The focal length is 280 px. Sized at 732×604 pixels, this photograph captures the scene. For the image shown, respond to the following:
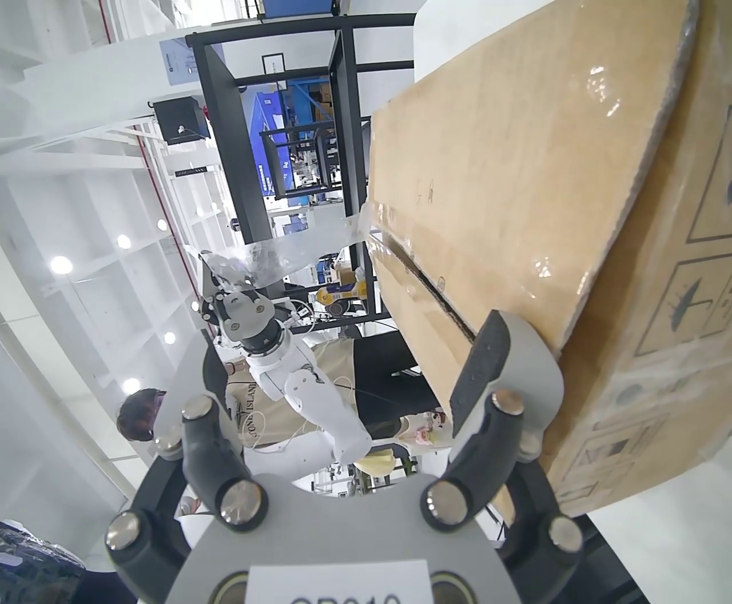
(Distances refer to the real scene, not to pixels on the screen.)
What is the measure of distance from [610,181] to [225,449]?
0.117 m

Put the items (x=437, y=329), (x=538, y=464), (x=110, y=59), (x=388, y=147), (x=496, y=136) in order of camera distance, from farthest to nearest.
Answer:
(x=110, y=59)
(x=388, y=147)
(x=437, y=329)
(x=496, y=136)
(x=538, y=464)

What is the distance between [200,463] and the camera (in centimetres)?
6.5

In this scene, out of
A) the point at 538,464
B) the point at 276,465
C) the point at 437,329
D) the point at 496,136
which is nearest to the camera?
the point at 538,464

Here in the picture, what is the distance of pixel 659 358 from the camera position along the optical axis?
3.39 inches

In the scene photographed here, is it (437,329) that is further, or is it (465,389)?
(437,329)

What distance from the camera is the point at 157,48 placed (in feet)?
8.911

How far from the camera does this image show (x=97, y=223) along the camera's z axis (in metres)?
3.631

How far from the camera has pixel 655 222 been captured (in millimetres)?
64

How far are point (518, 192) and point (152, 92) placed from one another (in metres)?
4.393

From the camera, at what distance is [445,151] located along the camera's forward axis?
140 mm

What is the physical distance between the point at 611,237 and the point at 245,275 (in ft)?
1.091

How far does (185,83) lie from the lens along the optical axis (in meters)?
2.929

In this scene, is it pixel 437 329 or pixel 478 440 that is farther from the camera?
pixel 437 329

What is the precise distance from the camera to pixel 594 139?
0.216ft

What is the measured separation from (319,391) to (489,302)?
1.360 feet

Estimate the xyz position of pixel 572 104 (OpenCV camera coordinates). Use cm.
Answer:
(6.0, -5.6, 7.1)

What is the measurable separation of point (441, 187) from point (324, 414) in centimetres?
45.3

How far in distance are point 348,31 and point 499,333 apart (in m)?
0.800

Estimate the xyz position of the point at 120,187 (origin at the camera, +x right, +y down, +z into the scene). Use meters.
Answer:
(-3.693, -1.771, 4.068)

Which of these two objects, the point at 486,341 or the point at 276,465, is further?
the point at 276,465

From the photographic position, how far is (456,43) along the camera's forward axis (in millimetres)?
375

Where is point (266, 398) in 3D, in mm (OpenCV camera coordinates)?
(-291, 309, 874)
